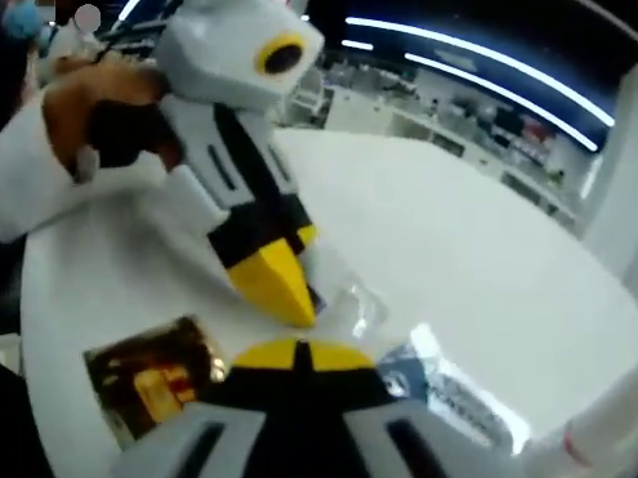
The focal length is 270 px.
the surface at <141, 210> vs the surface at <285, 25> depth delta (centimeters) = 8
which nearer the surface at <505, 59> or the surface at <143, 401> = surface at <143, 401>
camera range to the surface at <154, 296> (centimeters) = 12
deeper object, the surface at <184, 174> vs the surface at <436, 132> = surface at <436, 132>
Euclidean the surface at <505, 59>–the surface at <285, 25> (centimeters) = 485
